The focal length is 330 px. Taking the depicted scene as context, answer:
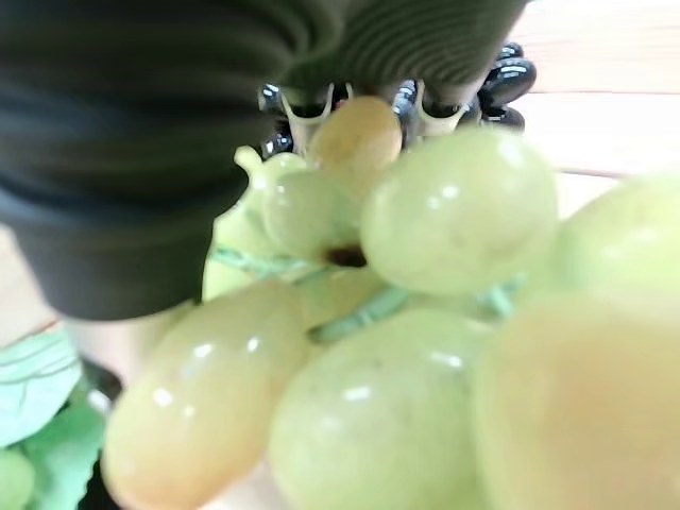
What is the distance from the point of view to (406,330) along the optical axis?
0.072 meters

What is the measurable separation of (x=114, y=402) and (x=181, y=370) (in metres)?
0.021

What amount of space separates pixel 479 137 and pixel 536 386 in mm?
57

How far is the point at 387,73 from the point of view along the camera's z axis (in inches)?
3.92

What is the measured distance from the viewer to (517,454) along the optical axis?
2.26 inches

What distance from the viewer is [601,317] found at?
0.061m

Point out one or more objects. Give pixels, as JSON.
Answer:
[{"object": "green grapes", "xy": [425, 320]}]

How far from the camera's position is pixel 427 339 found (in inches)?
2.81

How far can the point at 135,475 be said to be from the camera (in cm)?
7.7

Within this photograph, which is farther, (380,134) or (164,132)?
(380,134)

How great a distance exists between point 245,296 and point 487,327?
0.054m

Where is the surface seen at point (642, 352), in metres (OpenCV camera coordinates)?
(0.050, 0.013, 0.052)

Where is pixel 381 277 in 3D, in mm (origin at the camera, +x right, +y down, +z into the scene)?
(16, 2, 95)

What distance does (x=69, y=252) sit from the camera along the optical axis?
0.198 ft

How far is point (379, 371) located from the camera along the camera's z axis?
63mm

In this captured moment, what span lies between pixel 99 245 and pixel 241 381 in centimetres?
3.7

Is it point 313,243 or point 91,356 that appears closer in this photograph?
point 91,356

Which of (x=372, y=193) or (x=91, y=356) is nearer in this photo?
(x=91, y=356)
